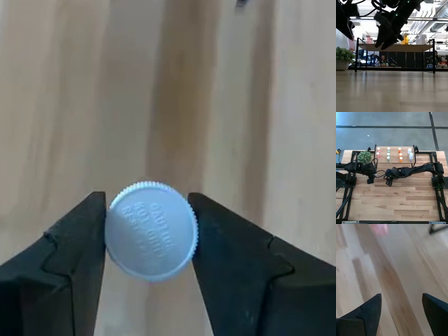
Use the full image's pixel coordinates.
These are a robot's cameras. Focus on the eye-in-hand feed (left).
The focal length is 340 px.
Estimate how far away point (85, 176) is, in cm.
24.8
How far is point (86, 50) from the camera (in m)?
0.270
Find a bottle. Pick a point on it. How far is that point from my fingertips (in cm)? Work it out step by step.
Where the fingertips would meet: at (152, 209), depth ≈ 11.0 cm
Bottle: at (150, 228), depth ≈ 9.2 cm
Forward = object depth - fingertip depth = 9.2 - 11.0 = -1.8 cm
Right of the fingertips ≈ -0.2 cm
Down from the fingertips ≈ 0.2 cm
Straight-line distance = sqrt(forward^2 + right^2 + down^2) = sqrt((-1.8)^2 + (-0.2)^2 + 0.2^2) = 1.8 cm
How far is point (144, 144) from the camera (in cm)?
25.0
